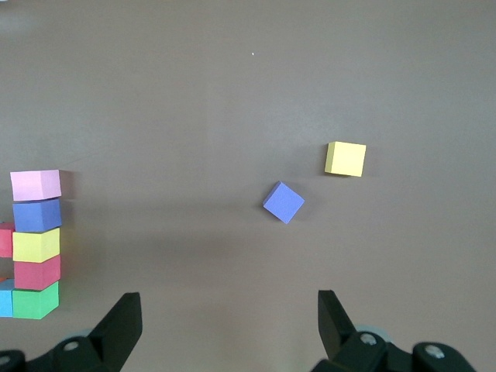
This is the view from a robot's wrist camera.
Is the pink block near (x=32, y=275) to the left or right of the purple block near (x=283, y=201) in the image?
left
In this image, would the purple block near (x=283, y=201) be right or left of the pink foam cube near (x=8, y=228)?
right
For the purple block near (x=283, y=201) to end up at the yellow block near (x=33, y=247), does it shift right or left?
left
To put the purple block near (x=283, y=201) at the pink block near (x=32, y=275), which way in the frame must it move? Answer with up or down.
down
